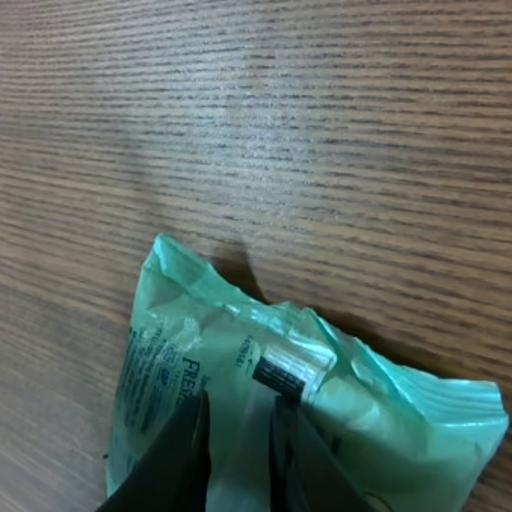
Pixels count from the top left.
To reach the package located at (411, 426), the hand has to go right.
